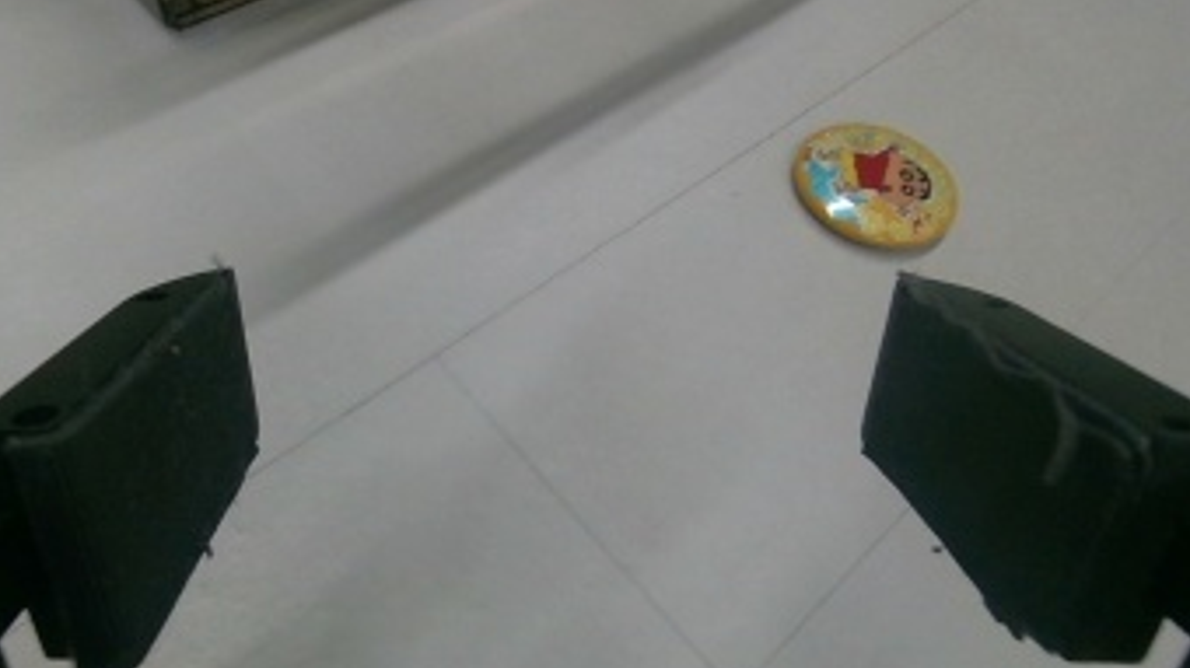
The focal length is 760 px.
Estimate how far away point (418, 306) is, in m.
0.18
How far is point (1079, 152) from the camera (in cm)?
22.5
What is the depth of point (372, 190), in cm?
19.1
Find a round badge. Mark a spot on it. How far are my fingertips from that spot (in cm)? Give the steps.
Where the fingertips would meet: at (544, 352), depth ≈ 10.8 cm
Round badge: at (873, 183), depth ≈ 20.1 cm
Ahead = object depth - fingertip depth = 20.1 - 10.8 = 9.3 cm
Right of the fingertips ≈ 9.2 cm
Down from the fingertips ≈ -4.9 cm
Total distance = √(ahead² + right² + down²) = √(9.3² + 9.2² + (-4.9)²) = 14.0 cm
